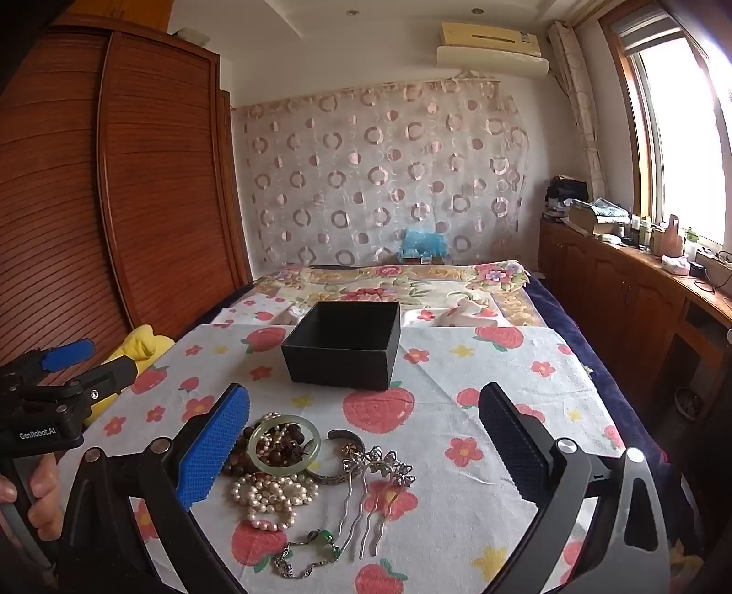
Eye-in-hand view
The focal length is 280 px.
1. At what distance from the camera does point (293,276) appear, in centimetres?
It's roughly 150.2 centimetres from the lens.
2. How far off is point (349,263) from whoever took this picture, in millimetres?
Depth: 2289 millimetres.
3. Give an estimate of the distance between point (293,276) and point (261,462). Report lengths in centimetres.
Close to 135.4 centimetres.
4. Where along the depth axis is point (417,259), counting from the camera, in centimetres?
I'd estimate 202.3 centimetres.
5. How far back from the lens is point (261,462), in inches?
It's about 8.6 inches away.
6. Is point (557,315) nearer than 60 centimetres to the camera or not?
no
